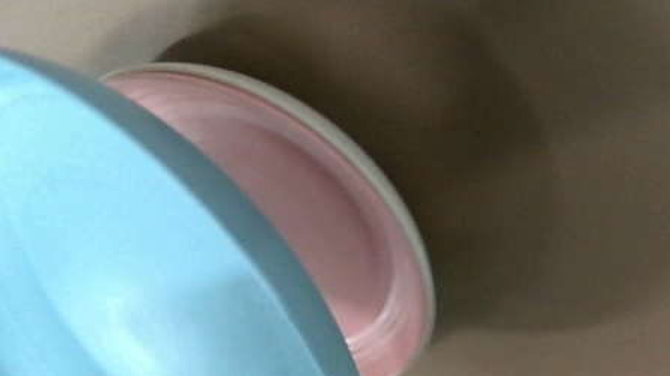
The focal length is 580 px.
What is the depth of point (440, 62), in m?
0.207
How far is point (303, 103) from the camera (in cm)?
24.2
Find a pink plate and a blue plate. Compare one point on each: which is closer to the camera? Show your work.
Pink plate: at (319, 217), depth: about 25.5 cm
Blue plate: at (124, 315), depth: about 19.1 cm
Comparison: 19.1 < 25.5
Closer: blue plate
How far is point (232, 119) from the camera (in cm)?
23.5
